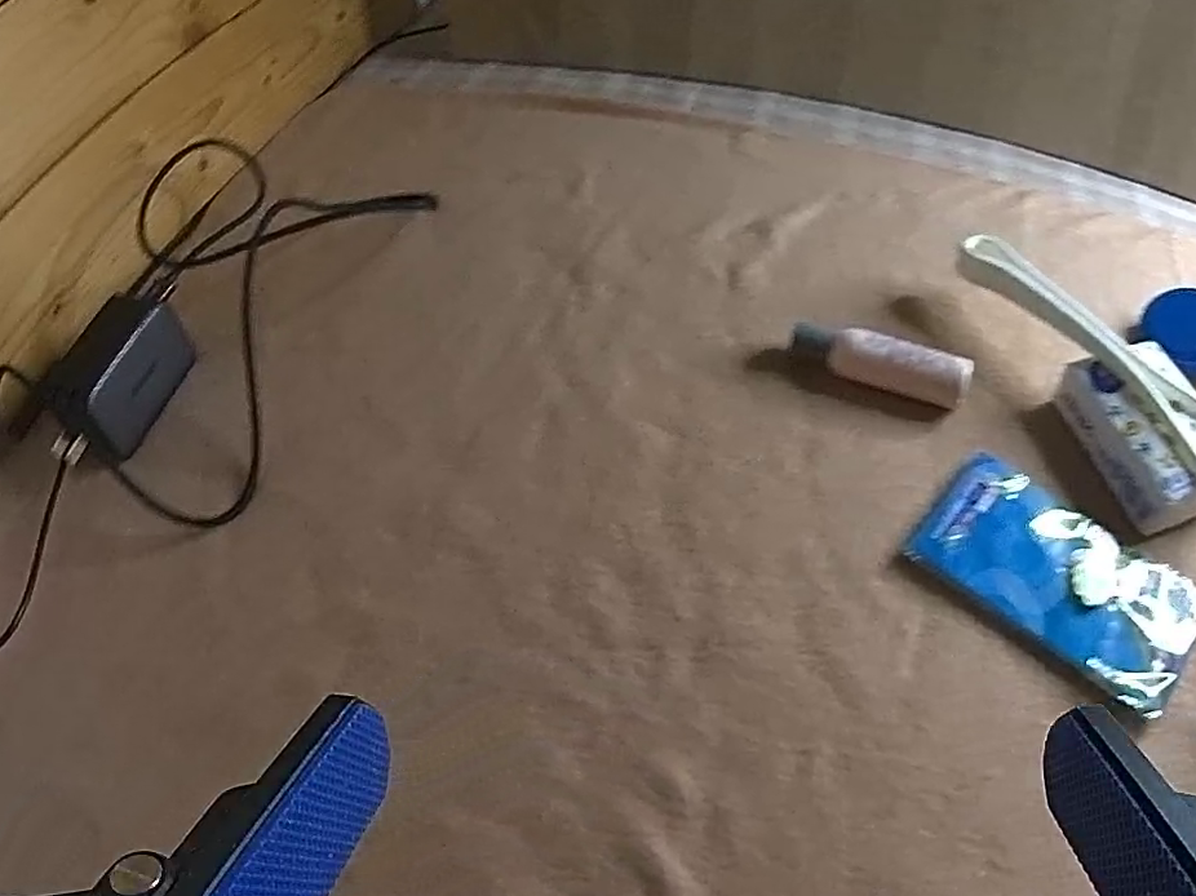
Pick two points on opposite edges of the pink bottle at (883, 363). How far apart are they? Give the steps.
Actual size ≈ 7.3 cm
Endpoints: (791, 335), (967, 389)
Apparent size = √((967 − 791)² + (389 − 335)²) = 184 px
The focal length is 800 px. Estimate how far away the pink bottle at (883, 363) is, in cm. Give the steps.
Distance = focal length × actual size / apparent size = 800 × 7.3 / 184 = 31.7 cm
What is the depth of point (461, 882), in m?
0.201
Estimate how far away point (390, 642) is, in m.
0.245
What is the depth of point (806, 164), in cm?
40.9
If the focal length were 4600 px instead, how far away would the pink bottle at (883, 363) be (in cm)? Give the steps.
Distance = focal length × actual size / apparent size = 4600 × 7.3 / 184 = 182.5 cm
